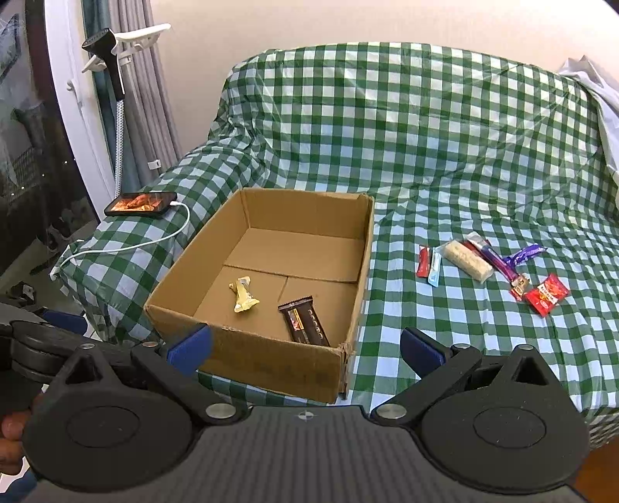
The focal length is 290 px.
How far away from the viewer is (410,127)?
2.286 feet

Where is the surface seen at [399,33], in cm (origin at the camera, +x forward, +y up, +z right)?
(64.7, 68.2, 28.2)

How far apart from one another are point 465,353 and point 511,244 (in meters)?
0.66

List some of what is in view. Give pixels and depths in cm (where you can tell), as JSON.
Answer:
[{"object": "green checked cloth", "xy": [445, 147], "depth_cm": 68.9}, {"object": "pale blue stick", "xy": [434, 267], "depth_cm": 54.0}, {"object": "red packet", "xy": [548, 294], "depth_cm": 43.0}, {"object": "white charging cable", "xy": [151, 242]}, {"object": "phone", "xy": [141, 203], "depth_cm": 50.3}, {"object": "clear-wrapped rice bar", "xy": [468, 259]}]

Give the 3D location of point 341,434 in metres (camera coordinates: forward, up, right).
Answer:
(0.050, -0.035, 0.007)

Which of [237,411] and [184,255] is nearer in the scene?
[237,411]

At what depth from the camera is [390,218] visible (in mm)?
686

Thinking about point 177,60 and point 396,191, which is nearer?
point 396,191

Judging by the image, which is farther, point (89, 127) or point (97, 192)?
point (97, 192)

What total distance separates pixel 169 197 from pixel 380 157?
1.822 ft

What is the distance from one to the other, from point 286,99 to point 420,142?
403 millimetres

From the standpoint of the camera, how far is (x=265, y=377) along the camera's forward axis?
0.37 meters

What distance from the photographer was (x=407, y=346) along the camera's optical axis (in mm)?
123

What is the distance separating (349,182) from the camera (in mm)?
803

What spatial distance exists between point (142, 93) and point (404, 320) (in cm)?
112.7

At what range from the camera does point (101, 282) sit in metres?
0.37

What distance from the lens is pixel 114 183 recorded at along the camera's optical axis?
1.03 meters

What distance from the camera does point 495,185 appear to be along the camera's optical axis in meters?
0.68
